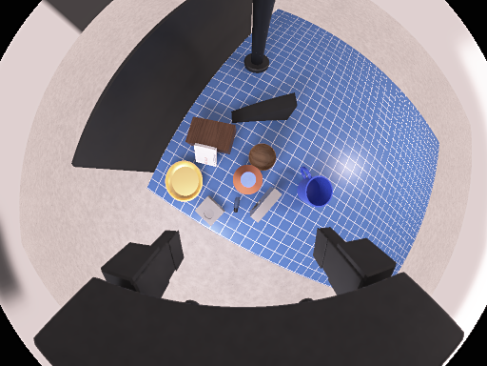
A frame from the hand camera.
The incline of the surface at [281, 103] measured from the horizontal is 32 deg.
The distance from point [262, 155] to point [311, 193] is 199 mm.
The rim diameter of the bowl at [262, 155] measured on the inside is 78 mm.
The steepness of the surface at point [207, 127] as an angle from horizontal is 0 deg.
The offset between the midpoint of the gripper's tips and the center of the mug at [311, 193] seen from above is 204 mm.
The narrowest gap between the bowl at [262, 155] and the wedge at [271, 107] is 79 mm.
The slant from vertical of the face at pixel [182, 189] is 89 deg.
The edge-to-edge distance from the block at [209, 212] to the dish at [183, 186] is 24 mm.
